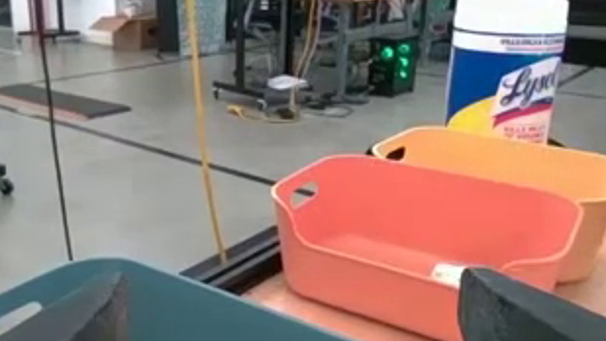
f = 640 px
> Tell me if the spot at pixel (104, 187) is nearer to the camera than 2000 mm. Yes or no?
No.
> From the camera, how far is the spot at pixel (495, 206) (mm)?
Roughly 523 mm.
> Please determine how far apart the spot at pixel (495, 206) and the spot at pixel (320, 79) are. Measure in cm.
I get 387.0 cm.
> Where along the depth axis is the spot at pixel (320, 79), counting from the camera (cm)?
434.0 cm or so.
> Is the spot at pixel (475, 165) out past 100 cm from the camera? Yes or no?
No.
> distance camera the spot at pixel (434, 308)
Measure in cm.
About 42.8 cm from the camera.
